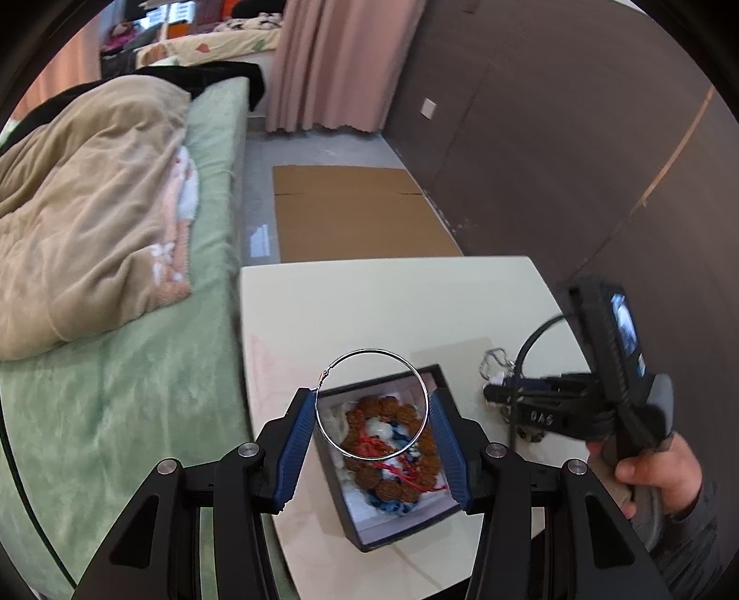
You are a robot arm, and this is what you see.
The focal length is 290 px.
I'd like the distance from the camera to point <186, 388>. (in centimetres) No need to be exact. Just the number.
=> 21
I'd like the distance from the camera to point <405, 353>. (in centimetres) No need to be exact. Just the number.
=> 28
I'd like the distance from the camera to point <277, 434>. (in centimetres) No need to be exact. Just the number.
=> 8
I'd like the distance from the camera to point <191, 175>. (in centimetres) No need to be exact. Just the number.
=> 36
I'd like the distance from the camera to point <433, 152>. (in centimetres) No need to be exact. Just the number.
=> 117
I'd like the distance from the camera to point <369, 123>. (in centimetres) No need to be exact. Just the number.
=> 144
